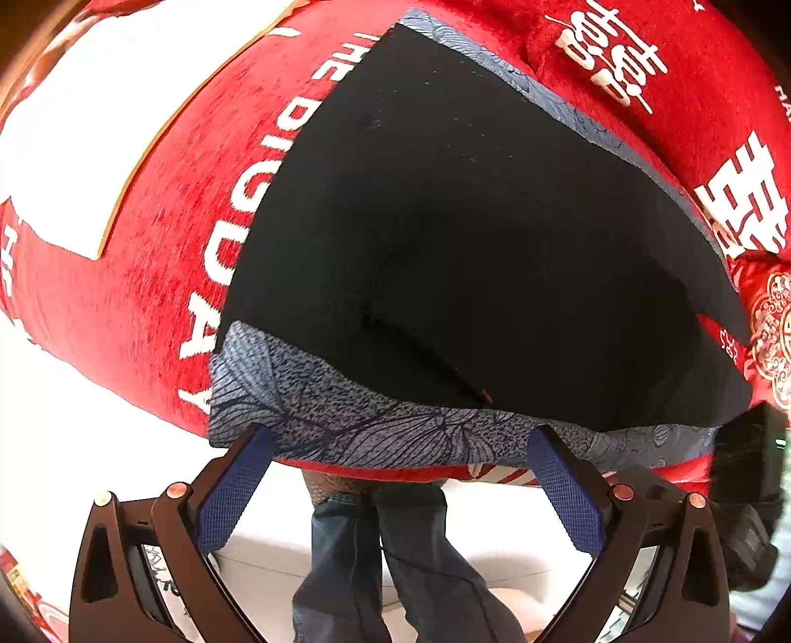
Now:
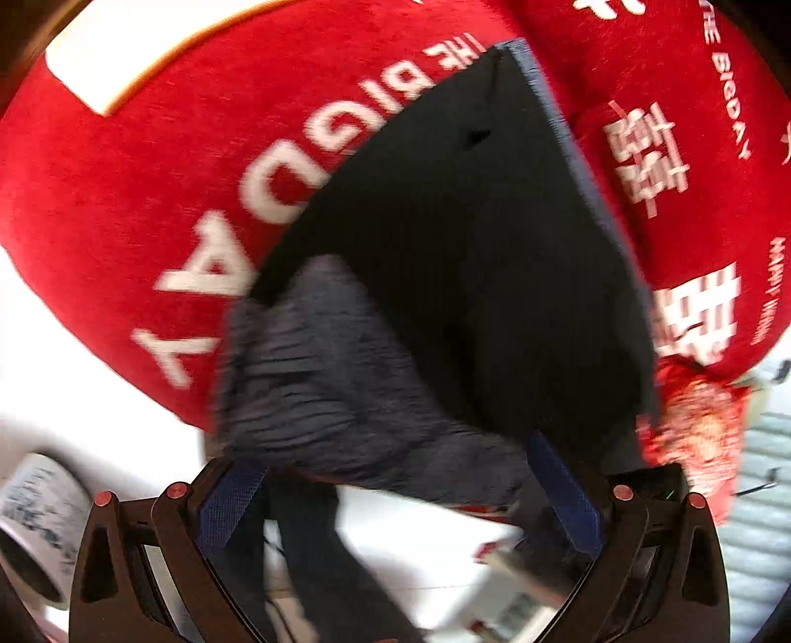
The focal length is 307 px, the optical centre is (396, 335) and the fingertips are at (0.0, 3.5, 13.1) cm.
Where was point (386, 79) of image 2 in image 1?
[282, 126]
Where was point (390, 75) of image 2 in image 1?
[284, 120]
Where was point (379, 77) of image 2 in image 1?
[275, 128]
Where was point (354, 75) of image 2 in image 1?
[252, 140]
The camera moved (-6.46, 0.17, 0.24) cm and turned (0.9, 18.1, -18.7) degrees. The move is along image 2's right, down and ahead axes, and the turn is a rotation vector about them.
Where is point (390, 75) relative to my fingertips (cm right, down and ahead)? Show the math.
Match in image 1: (284, 120)
Lens distortion: too large to triangulate
Depth ≈ 12.0 cm
Right of the camera ≈ -0.3 cm
Down from the camera ≈ -13.9 cm
From the fingertips = (right, down, depth) − fingertips = (-0.3, -13.9, 12.0) − (0.0, 3.5, 13.1) = (-0.3, -17.4, -1.1) cm
Would closing now pinch that exact spot? no
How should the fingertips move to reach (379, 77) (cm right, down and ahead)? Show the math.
Match in image 1: (275, 128)
Lens distortion: too large to triangulate
Depth ≈ 11.8 cm
Right of the camera ≈ -0.9 cm
Down from the camera ≈ -13.5 cm
From the fingertips = (right, down, depth) − fingertips = (-0.9, -13.5, 11.8) − (0.0, 3.5, 13.1) = (-0.9, -17.0, -1.3) cm
Would closing now pinch that exact spot? no
